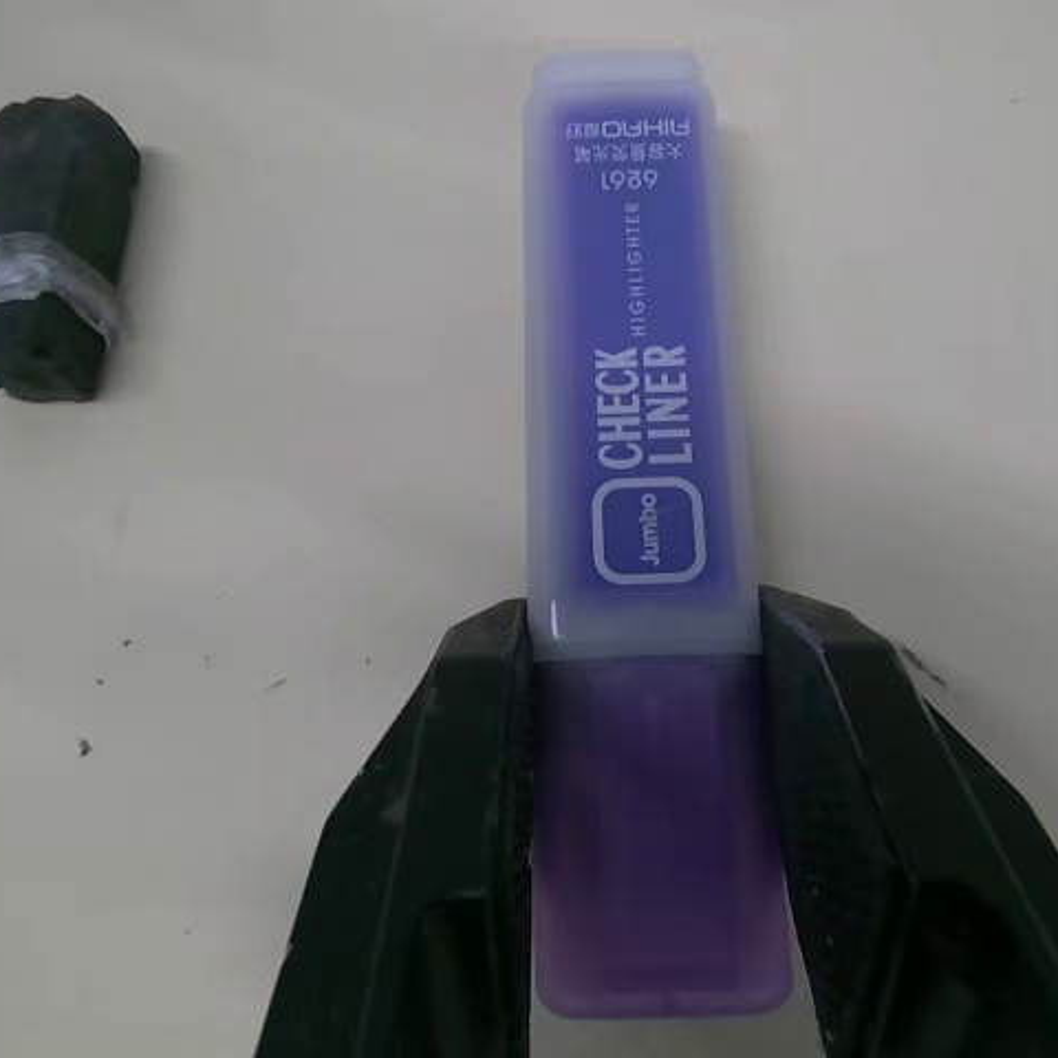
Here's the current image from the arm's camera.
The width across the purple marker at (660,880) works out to 0.9 in.
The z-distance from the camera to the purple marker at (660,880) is 3.3 in.
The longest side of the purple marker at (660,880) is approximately 4.2 in.
